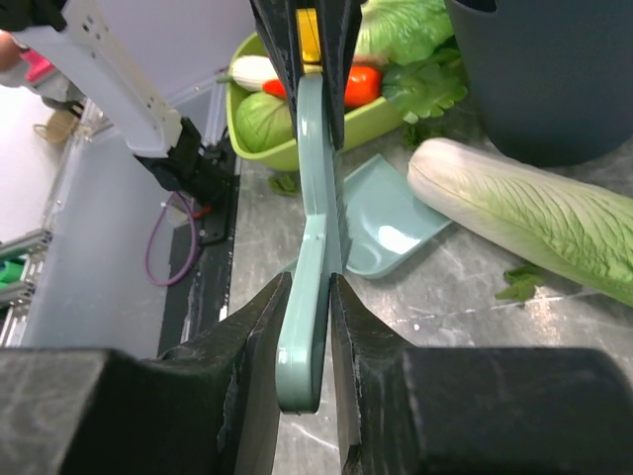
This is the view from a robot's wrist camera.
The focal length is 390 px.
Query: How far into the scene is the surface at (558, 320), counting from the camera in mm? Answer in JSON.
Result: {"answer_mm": 353}
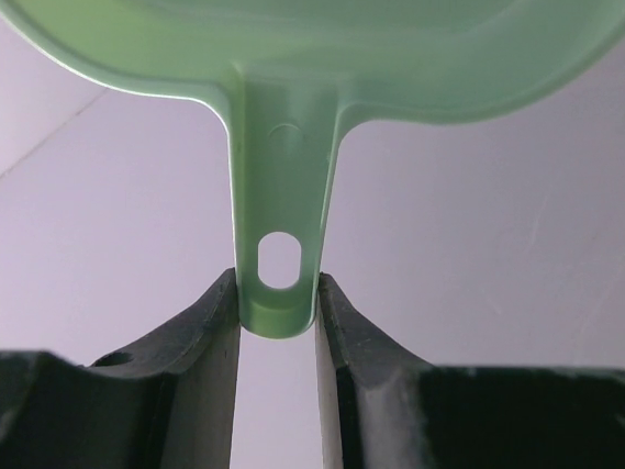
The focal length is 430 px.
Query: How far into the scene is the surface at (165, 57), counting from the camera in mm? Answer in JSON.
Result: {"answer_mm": 106}
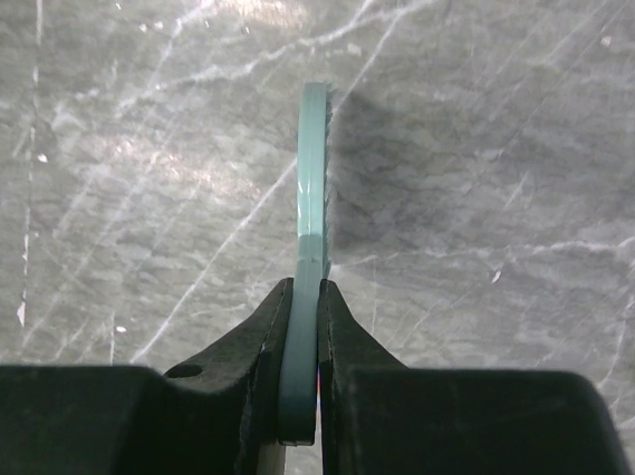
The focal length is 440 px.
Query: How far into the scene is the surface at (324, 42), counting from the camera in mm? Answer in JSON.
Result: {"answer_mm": 262}
